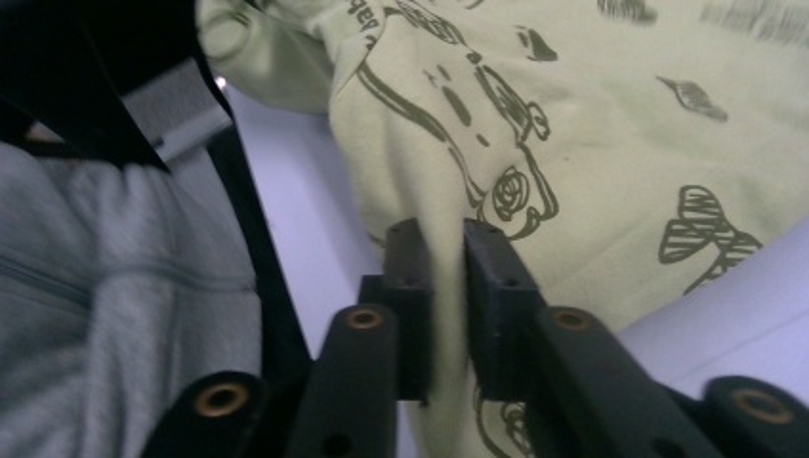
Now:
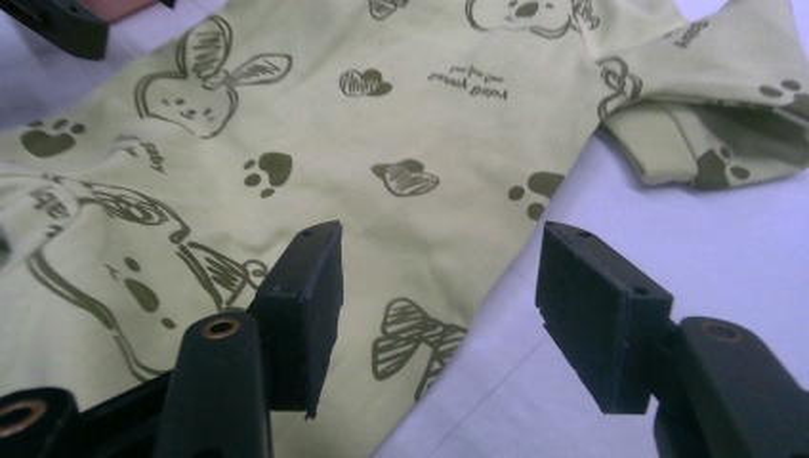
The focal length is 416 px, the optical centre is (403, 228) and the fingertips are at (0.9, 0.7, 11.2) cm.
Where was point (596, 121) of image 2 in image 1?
out of view
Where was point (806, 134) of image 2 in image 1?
out of view
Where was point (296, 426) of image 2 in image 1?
[577, 278]
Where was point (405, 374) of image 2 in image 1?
[685, 267]
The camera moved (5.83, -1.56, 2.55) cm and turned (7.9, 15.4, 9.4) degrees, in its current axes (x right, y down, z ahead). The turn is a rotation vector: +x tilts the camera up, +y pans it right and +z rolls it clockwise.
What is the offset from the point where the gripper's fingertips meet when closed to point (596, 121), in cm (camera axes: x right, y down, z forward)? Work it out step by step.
In image 1: out of view, so can't triangulate
Depth by eye ≈ 19.5 cm
Right of the camera = (x - centre x) × depth / focal length = (596 - 403) × 19.5 / 416 = 9.0 cm
Down from the camera = (y - centre y) × depth / focal length = (121 - 228) × 19.5 / 416 = -5.0 cm
Offset = (right, down, depth) - fingertips = (9.0, -5.0, 19.5) - (0.9, 0.7, 11.2) = (8.1, -5.7, 8.3) cm
Would the fingertips close on that exact spot? no
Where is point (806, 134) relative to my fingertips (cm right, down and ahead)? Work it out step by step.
In image 1: out of view, so can't triangulate
Depth by eye ≈ 17.7 cm
Right of the camera = (x - centre x) × depth / focal length = (806 - 403) × 17.7 / 416 = 17.1 cm
Down from the camera = (y - centre y) × depth / focal length = (134 - 228) × 17.7 / 416 = -4.0 cm
Offset = (right, down, depth) - fingertips = (17.1, -4.0, 17.7) - (0.9, 0.7, 11.2) = (16.2, -4.7, 6.5) cm
Would the fingertips close on that exact spot? no
